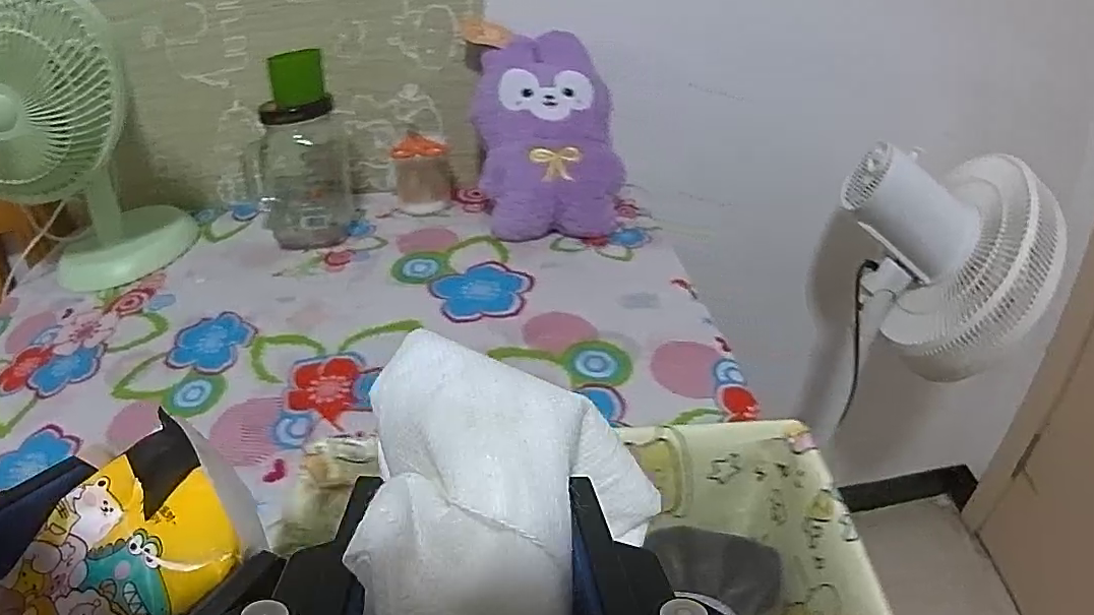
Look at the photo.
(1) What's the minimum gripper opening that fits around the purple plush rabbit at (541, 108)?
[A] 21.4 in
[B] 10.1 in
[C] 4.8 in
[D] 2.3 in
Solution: [C] 4.8 in
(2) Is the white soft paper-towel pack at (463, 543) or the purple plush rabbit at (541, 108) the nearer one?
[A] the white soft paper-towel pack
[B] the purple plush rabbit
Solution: [A] the white soft paper-towel pack
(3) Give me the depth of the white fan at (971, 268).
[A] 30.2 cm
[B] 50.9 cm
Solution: [B] 50.9 cm
